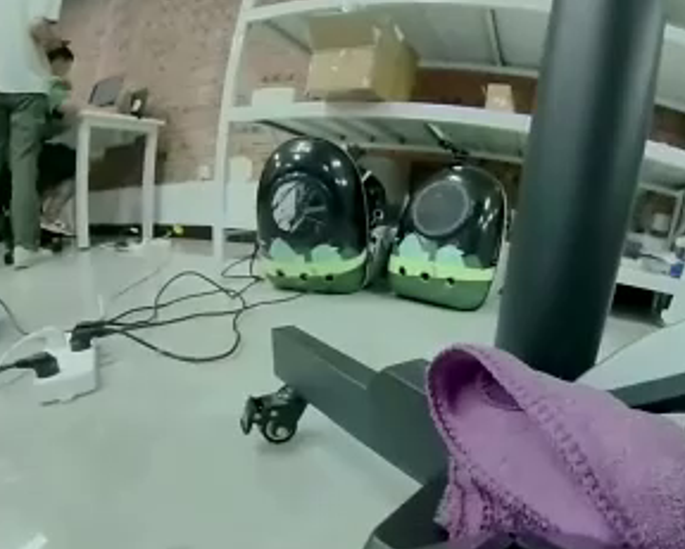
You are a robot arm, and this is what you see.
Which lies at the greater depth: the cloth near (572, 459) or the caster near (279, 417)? The caster lies farther out.
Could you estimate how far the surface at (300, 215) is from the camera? 998 millimetres.
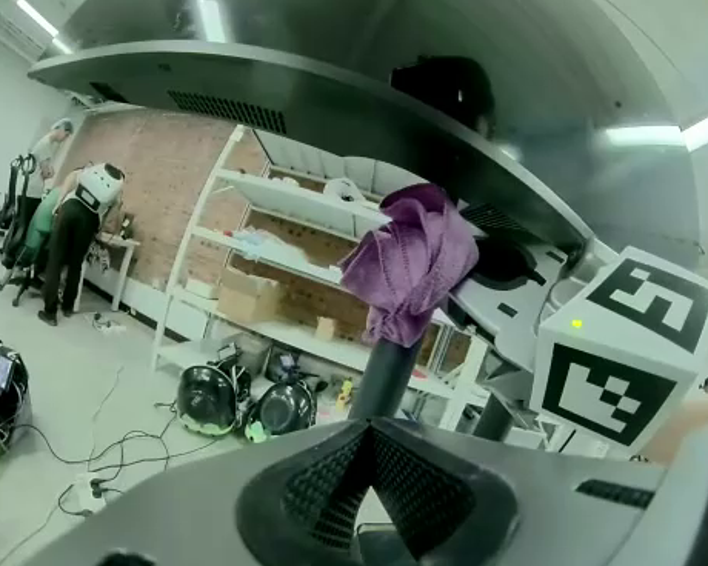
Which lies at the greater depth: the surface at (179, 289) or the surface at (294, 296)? The surface at (294, 296) lies farther out.
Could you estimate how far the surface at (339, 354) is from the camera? 1288 millimetres.
